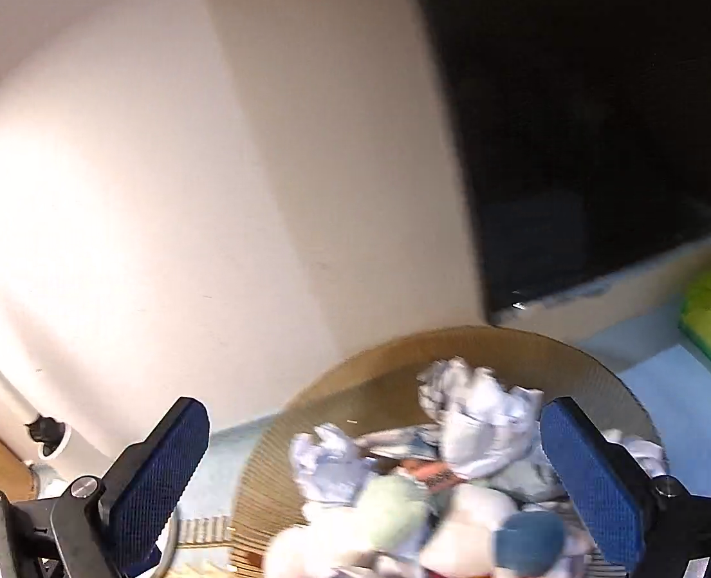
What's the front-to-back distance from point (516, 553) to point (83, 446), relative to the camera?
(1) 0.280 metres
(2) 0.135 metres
2
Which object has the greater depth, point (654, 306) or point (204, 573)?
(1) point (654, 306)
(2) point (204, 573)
1
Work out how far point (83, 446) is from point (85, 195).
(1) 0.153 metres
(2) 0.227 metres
2
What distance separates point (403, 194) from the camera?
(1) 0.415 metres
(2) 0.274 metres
2
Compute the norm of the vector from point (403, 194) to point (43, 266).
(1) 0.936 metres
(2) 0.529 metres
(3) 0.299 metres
3
